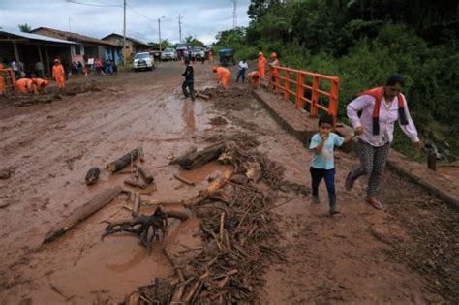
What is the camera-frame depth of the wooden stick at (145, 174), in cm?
570.9
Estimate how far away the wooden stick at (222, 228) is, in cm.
414.8
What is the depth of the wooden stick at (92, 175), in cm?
566.8
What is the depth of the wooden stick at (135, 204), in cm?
478.1
